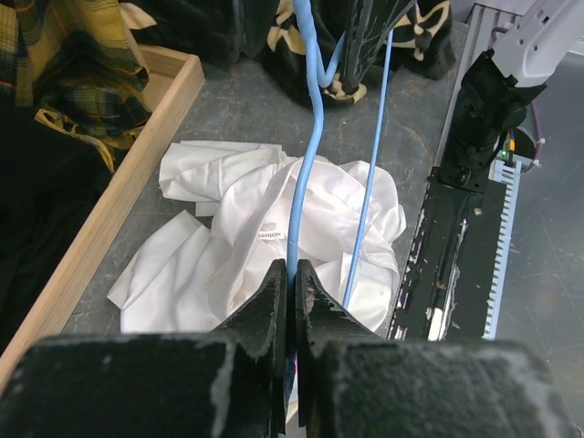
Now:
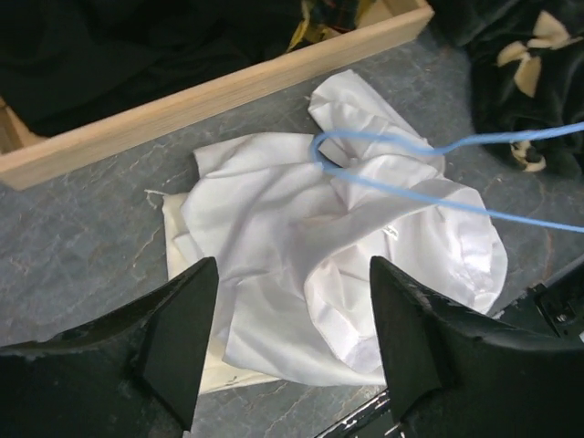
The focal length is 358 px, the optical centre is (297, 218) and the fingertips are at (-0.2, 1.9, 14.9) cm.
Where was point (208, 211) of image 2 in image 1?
[146, 329]
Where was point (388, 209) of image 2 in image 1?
[253, 224]
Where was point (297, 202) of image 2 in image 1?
[200, 269]
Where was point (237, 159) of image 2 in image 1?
[138, 276]
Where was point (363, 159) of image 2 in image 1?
[221, 200]
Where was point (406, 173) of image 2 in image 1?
[255, 186]
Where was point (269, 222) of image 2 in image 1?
[191, 300]
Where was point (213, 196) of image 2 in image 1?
[141, 317]
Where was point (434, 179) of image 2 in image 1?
[278, 171]
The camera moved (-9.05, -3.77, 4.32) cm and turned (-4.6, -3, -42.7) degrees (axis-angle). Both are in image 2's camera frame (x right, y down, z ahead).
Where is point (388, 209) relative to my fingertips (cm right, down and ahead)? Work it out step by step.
Same point in image 1: (253, 224)
Lens distortion: small
Corrected for the turn = (253, 224) rotated by (4.6, 3, 42.7) degrees = (288, 173)
Shift in x = 288 - 388 = -100 px
Pixels from centre = 288 - 297 = -9 px
Depth = (focal length * move right - pixels from centre * move ahead) / shift = (358 * (-9.05) - (-9) * 4.32) / (-100) = (-3239.9 - (-38.88)) / (-100) = -3201.02 / (-100) = 32.0 cm
Right of the camera = (x - centre x) * depth / focal length = (388 - 297) * 32.0 / 358 = 8.1 cm
Down from the camera = (y - centre y) * depth / focal length = (209 - 218) * 32.0 / 358 = -0.8 cm
From the fingertips = (right, down, depth) - fingertips = (8.1, -0.8, 32.0) - (-0.2, 1.9, 14.9) = (8.3, -2.7, 17.1) cm
Is that point where the fingertips would close? no
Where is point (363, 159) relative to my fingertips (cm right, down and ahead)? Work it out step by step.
Same point in image 1: (221, 200)
Lens distortion: small
Corrected for the turn = (221, 200) rotated by (4.6, 3, 42.7) degrees = (281, 133)
Shift in x = 281 - 363 = -82 px
Pixels from centre = 281 - 297 = -16 px
Depth = (focal length * move right - pixels from centre * move ahead) / shift = (358 * (-9.05) - (-16) * 4.32) / (-82) = (-3239.9 - (-69.12)) / (-82) = -3170.78 / (-82) = 38.7 cm
Right of the camera = (x - centre x) * depth / focal length = (363 - 297) * 38.7 / 358 = 7.1 cm
Down from the camera = (y - centre y) * depth / focal length = (159 - 218) * 38.7 / 358 = -6.4 cm
From the fingertips = (right, down, depth) - fingertips = (7.1, -6.4, 38.7) - (-0.2, 1.9, 14.9) = (7.3, -8.3, 23.8) cm
Is that point where the fingertips would close? no
